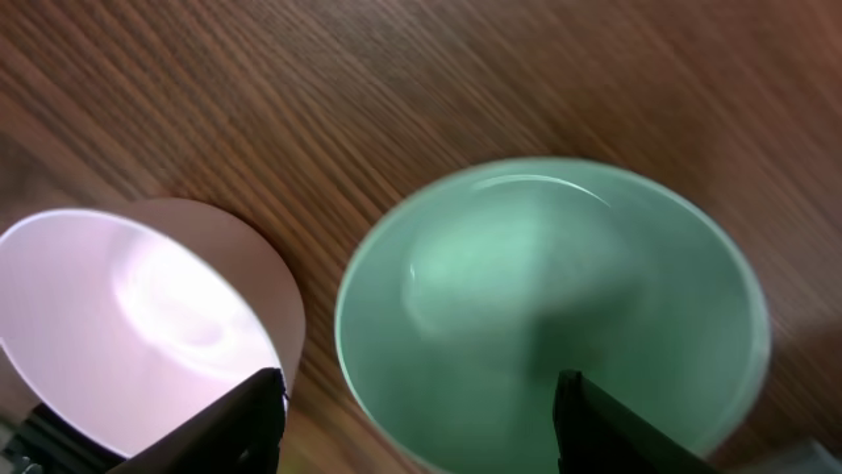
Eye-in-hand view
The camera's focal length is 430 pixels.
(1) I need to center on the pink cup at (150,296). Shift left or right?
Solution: Left.
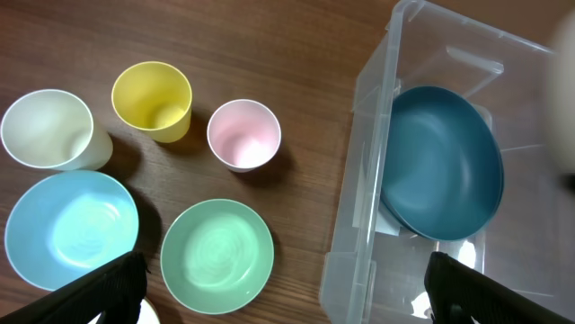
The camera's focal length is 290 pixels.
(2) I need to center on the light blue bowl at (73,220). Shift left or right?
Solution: Left.
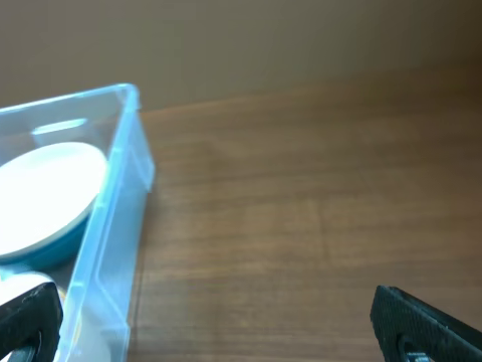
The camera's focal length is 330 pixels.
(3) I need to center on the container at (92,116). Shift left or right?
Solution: Left.
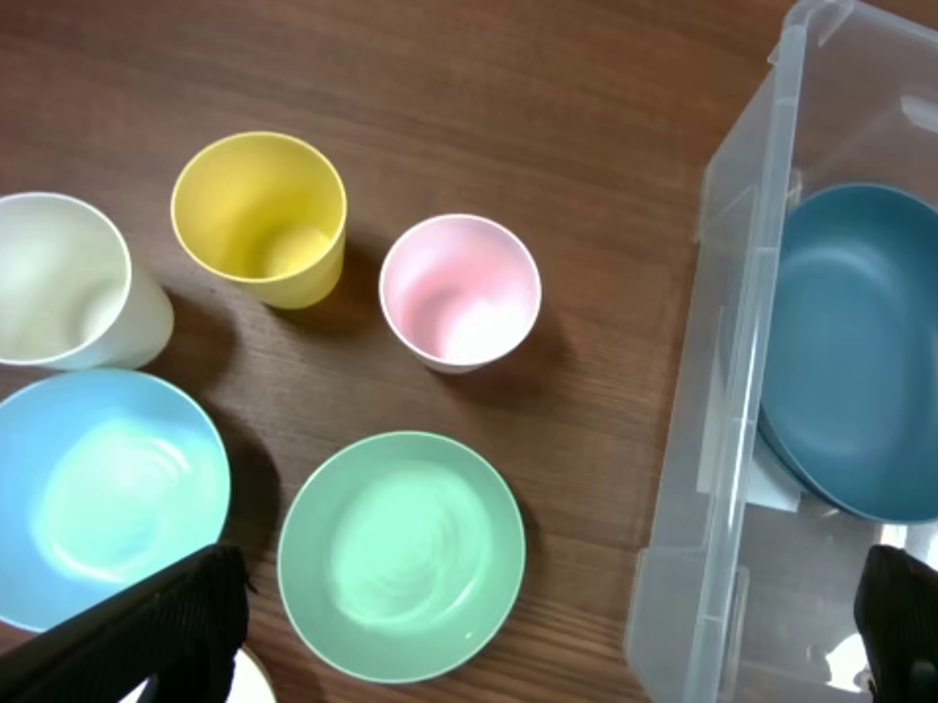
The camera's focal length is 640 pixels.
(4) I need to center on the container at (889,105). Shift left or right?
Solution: Right.
